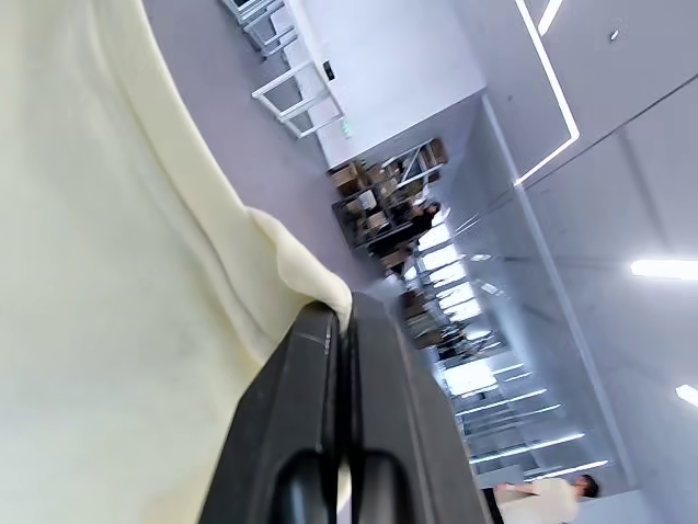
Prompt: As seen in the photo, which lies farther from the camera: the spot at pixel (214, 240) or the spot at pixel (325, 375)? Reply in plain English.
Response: It would be the spot at pixel (214, 240).

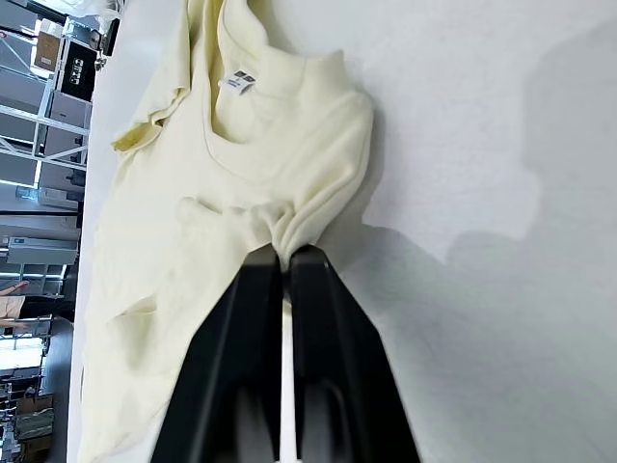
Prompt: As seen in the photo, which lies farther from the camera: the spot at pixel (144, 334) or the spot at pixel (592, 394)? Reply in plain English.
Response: It would be the spot at pixel (144, 334).

